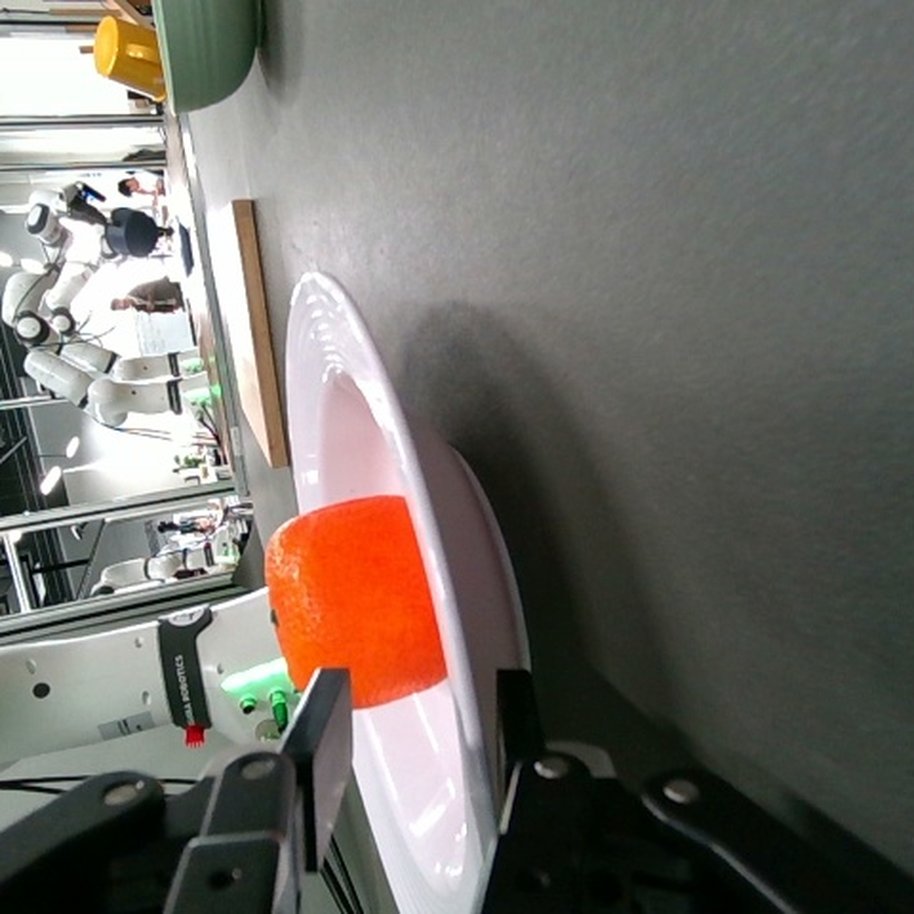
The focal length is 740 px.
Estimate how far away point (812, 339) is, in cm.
8.7
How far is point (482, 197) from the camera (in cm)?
17.0
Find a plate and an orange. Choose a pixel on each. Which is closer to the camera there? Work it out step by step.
Plate: at (429, 743), depth ≈ 26.4 cm
Orange: at (353, 608), depth ≈ 20.6 cm
Comparison: 20.6 < 26.4
Closer to the camera: orange
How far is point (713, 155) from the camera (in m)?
0.097
